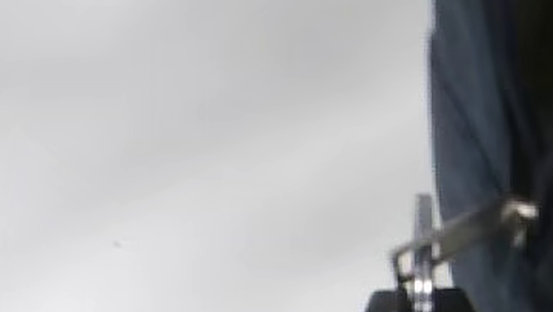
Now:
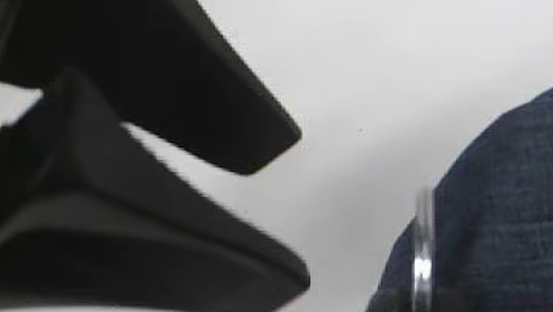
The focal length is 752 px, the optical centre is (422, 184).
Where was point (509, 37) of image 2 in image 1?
out of view
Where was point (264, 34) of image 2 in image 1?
out of view
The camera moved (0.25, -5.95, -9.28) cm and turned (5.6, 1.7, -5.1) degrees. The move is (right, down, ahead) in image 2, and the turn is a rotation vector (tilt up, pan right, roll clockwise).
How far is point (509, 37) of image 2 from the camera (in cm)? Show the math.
In image 1: out of view, so can't triangulate
Depth: about 50.1 cm
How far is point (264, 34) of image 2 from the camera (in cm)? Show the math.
In image 1: out of view, so can't triangulate
Depth: about 49.1 cm
